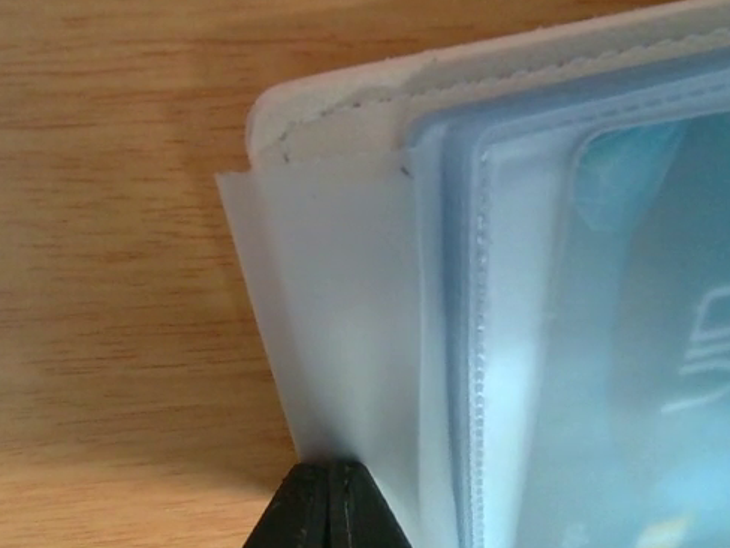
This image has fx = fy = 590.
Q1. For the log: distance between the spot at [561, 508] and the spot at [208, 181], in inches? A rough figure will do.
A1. The distance is about 3 inches.

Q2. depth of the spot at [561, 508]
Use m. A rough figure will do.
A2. About 0.09 meters.

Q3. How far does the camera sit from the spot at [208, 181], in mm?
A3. The depth is 65 millimeters.

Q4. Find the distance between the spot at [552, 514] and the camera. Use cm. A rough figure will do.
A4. About 9 centimeters from the camera.

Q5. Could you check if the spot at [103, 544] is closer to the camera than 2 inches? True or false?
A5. false

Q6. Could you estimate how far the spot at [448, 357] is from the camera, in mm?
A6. 76 millimeters, roughly.

